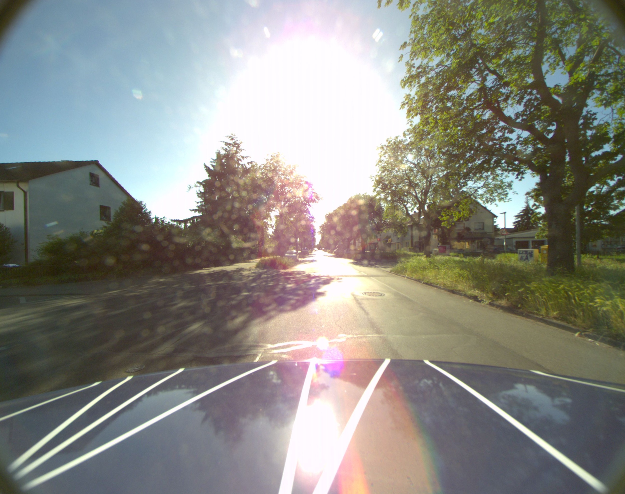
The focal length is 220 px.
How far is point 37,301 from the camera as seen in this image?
8156 mm

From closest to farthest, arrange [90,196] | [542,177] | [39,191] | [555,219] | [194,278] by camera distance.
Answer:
[555,219]
[542,177]
[194,278]
[39,191]
[90,196]

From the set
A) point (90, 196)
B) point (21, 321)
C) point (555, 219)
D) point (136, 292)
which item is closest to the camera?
point (21, 321)

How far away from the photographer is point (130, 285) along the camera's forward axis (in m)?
10.5

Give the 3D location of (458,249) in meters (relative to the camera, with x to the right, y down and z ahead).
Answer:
(25.57, 0.07, 38.66)

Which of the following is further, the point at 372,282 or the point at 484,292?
the point at 372,282

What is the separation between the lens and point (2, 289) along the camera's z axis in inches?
393

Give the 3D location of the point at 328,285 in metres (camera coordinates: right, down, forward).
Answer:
(0.66, 1.64, 9.92)

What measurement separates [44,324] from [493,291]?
38.2ft

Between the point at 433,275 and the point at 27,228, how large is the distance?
24.4 metres

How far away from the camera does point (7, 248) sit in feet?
42.7

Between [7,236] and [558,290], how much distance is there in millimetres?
25460

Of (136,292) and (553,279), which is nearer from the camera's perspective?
(553,279)

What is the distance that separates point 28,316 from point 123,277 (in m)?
6.65

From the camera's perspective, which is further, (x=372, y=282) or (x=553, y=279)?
(x=372, y=282)

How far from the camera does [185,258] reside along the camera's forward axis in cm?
1524

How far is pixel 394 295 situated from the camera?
7962 millimetres

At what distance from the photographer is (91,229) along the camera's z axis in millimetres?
17898

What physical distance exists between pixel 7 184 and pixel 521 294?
26496 mm

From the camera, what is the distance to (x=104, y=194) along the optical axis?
1898 cm

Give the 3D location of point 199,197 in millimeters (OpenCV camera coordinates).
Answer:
(-13530, -6176, 26056)

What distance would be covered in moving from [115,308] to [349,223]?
28.3 metres

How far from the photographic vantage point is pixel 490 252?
89.3 feet
